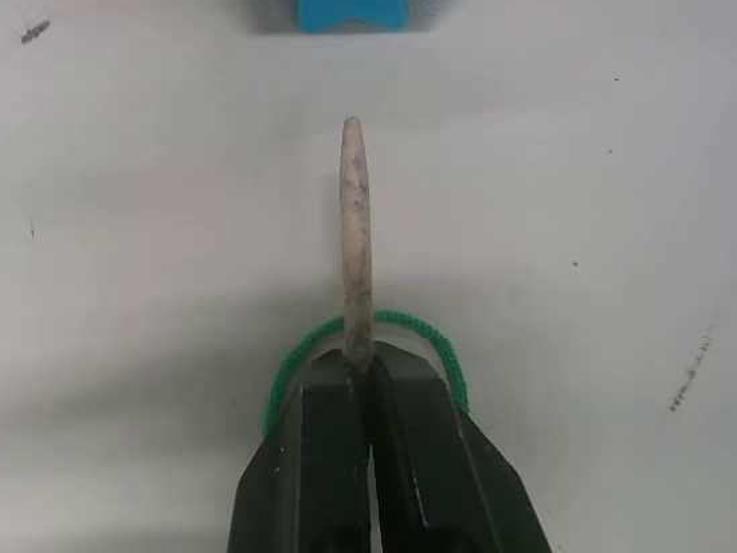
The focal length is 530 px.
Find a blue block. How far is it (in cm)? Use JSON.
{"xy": [375, 15], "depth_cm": 11.1}
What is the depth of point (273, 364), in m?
0.110
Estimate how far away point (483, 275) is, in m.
0.109
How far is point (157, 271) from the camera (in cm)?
11.6
